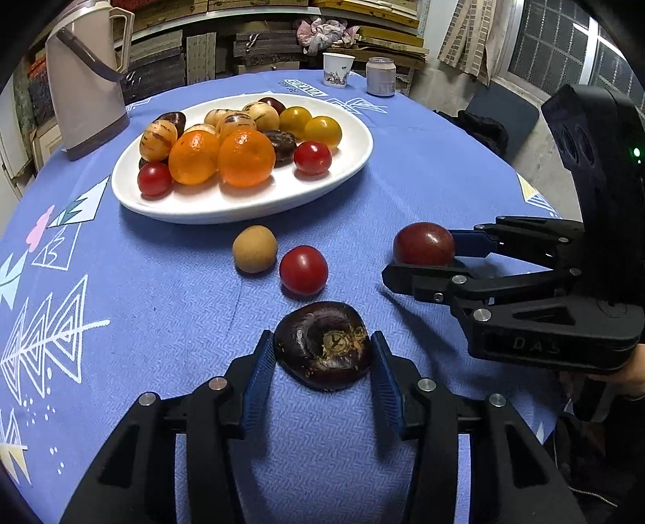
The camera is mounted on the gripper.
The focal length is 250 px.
Operator: nearer the camera? the paper cup located at column 337, row 66 or the dark purple fruit located at column 321, row 342
Robot: The dark purple fruit
Operator: Next, the distance between the paper cup located at column 337, row 66 and the can located at column 381, row 69. I need it in cm.
Robot: 10.0 centimetres
Operator: closer to camera: the white plate located at column 184, row 202 or the can located at column 381, row 69?
Robot: The white plate
Operator: teleop here, will the dark purple fruit located at column 321, row 342 fit between the pads at 2.3 centimetres open?
Robot: No
Operator: I need the actual distance from the white plate located at column 184, row 202 to the dark purple fruit located at column 321, row 342, not the on-screen one. I need it in cm.
Robot: 15.6 centimetres
